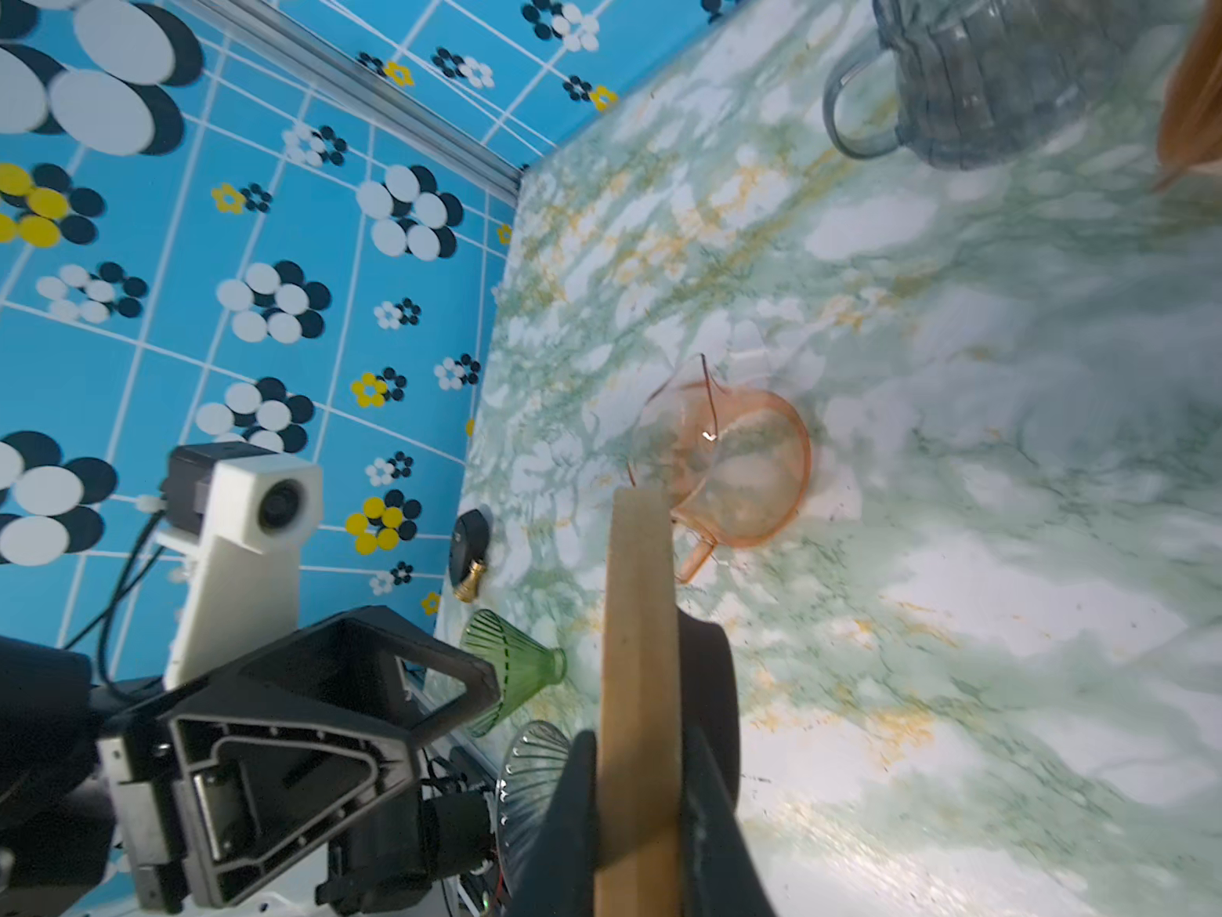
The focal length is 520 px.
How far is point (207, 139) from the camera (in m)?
0.618
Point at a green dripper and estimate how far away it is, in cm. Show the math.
Position in the image: (526, 664)
Edge pixels: (468, 622), (523, 702)
Apparent size = sqrt((523 - 468)^2 + (702 - 622)^2) = 97 px
Real size: about 8.4 cm
Distance = focal length * real size / apparent size = 520 * 8.4 / 97 = 45.0 cm
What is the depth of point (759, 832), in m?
0.319
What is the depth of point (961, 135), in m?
0.276
